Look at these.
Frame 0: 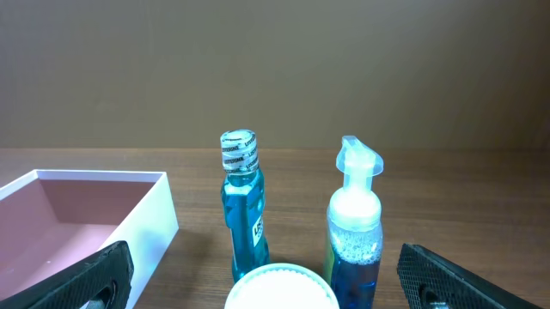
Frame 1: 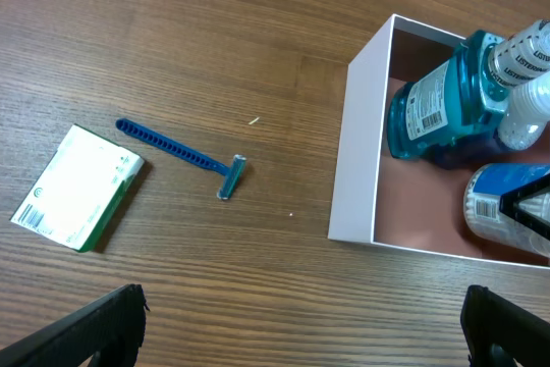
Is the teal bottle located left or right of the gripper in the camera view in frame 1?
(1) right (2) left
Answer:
(1) right
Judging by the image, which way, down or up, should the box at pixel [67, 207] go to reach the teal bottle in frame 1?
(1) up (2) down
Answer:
(1) up
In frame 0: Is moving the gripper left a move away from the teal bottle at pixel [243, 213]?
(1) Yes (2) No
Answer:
(2) No
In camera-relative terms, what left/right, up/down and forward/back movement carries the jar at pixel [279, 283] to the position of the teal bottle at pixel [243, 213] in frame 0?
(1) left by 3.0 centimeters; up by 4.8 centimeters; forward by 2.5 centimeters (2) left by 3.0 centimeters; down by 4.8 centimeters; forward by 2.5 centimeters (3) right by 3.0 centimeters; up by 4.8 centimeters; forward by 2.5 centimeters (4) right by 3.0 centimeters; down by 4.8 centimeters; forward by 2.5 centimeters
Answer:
(1) left by 3.0 centimeters; up by 4.8 centimeters; forward by 2.5 centimeters
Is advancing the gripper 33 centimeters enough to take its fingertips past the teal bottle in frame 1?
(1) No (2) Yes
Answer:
(2) Yes
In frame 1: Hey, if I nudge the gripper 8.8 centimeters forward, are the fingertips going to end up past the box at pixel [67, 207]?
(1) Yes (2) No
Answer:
(2) No
